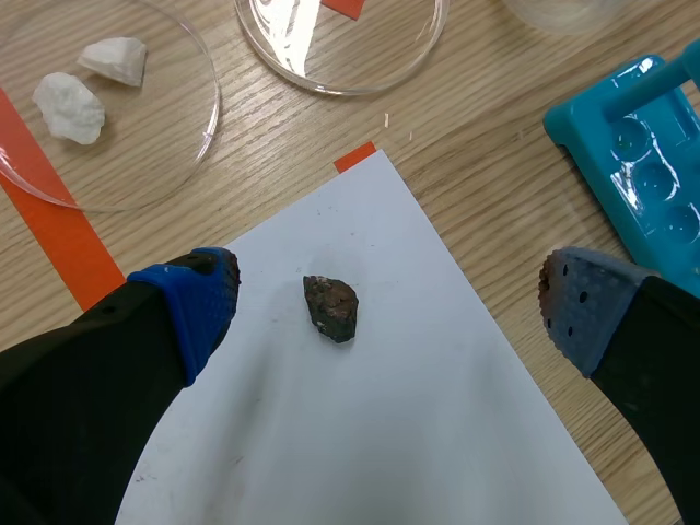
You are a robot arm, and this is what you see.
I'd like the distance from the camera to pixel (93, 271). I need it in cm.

17 centimeters

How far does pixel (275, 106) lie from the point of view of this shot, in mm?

182 millimeters

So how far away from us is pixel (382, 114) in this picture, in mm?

188 millimeters

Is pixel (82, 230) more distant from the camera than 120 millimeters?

Yes

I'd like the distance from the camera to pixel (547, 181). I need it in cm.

20 centimeters

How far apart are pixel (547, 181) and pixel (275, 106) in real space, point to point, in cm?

13 centimeters

